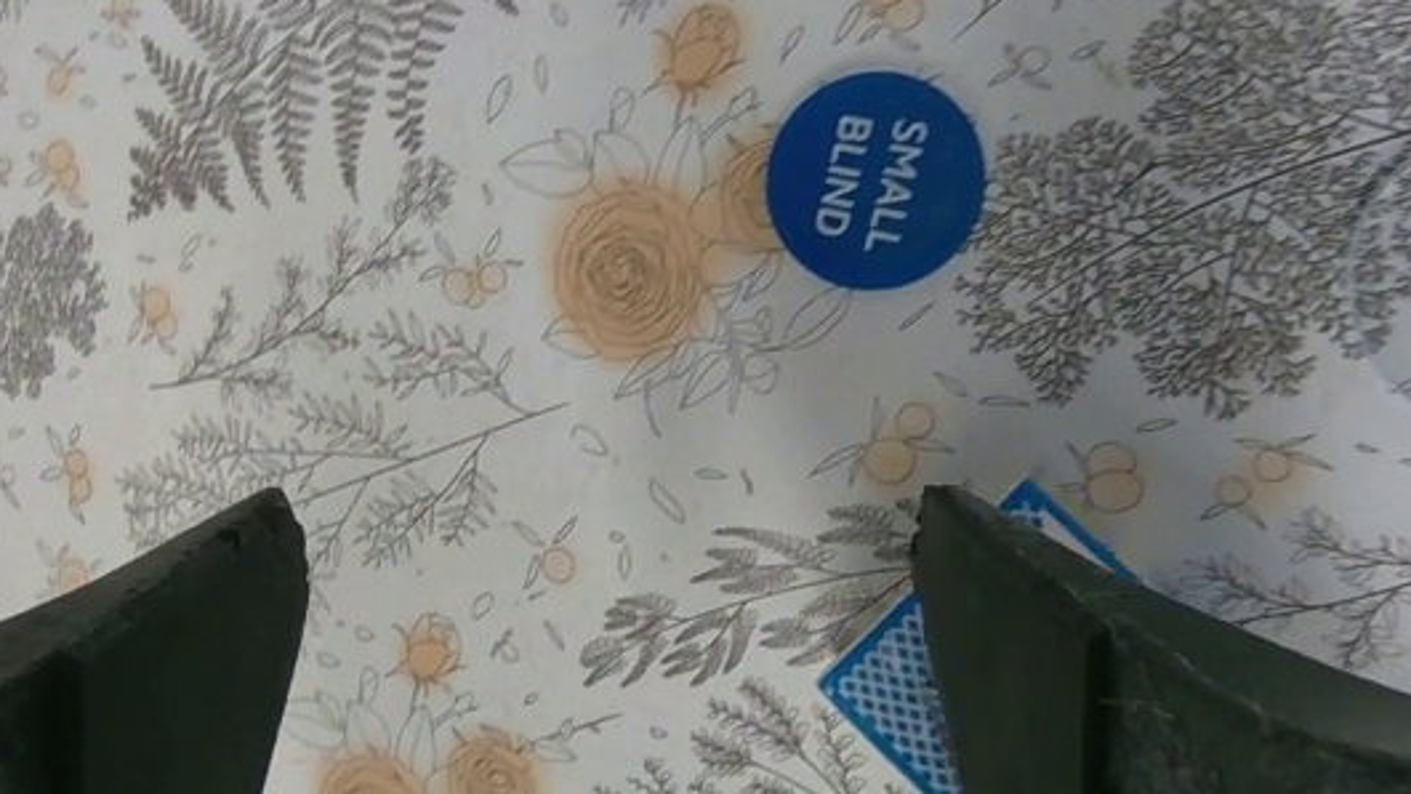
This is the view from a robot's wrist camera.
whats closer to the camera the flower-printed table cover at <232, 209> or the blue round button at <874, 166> The blue round button
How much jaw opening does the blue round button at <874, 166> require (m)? 0.05 metres
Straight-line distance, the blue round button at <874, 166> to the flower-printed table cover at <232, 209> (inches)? 7 inches
